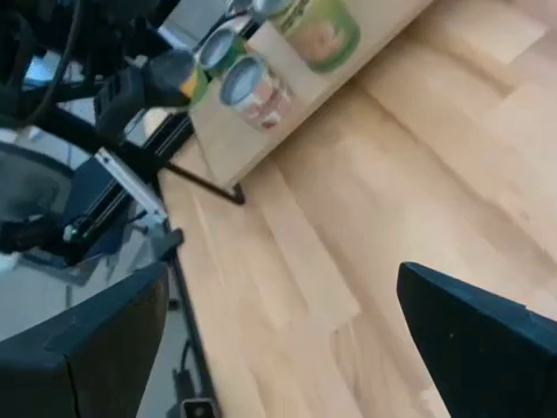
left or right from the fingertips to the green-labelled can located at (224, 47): left
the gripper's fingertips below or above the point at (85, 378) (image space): above
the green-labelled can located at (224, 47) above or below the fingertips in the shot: above
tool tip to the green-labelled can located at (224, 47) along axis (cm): 40.7
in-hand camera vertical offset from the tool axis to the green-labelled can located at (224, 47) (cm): 8.4 up
